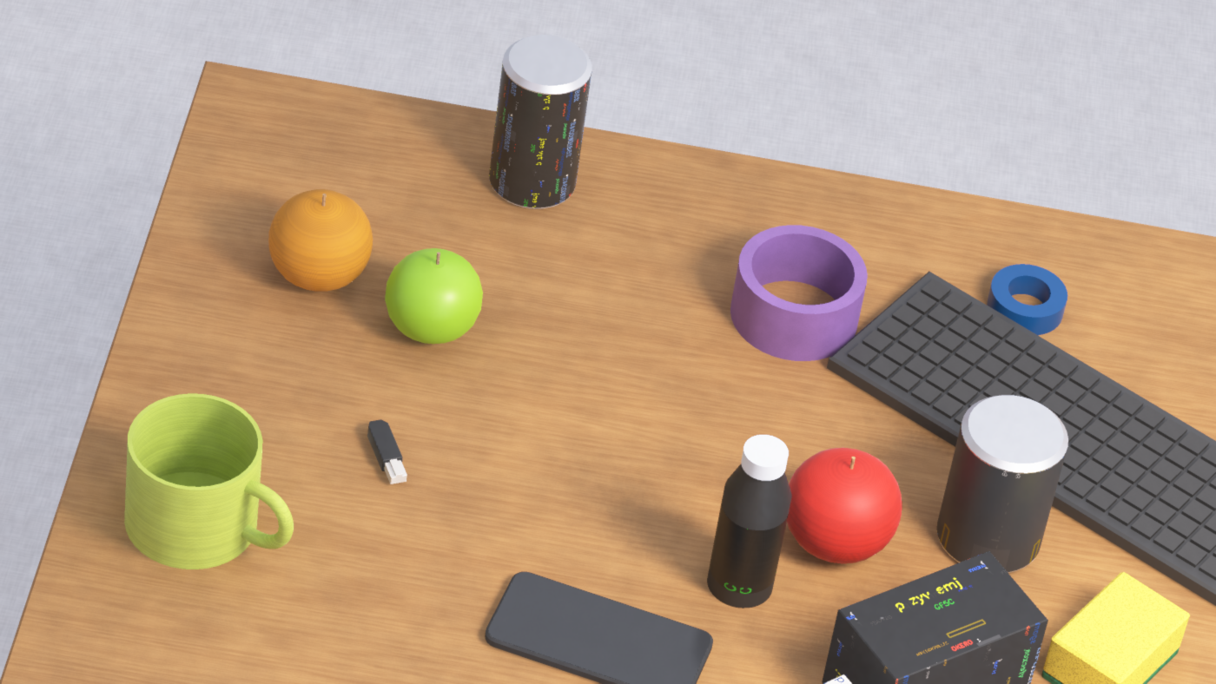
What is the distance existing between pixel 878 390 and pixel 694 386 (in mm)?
133

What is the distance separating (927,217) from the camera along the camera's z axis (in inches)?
120.35

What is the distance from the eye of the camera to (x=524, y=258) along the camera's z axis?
9.759 feet

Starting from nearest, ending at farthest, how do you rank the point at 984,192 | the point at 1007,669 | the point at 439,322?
1. the point at 1007,669
2. the point at 439,322
3. the point at 984,192

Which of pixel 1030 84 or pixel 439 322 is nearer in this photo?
pixel 439 322

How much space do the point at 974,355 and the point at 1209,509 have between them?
0.211 m

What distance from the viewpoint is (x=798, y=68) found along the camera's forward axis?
432.4 centimetres

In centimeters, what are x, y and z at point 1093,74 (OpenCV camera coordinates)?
(52.8, -29.2, 437.1)

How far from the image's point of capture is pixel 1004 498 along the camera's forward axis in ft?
8.983

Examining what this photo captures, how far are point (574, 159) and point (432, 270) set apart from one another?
0.188m

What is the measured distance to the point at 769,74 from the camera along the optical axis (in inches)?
169.73

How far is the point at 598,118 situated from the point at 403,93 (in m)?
0.206

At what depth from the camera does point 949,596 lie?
267.3 centimetres

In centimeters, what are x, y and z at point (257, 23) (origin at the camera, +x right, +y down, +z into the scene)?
(-37.4, -34.0, 427.8)

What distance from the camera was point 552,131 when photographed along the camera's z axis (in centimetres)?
295.7

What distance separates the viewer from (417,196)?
9.876 ft

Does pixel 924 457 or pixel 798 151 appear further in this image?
pixel 798 151

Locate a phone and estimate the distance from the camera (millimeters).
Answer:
[595,634], 2703 millimeters
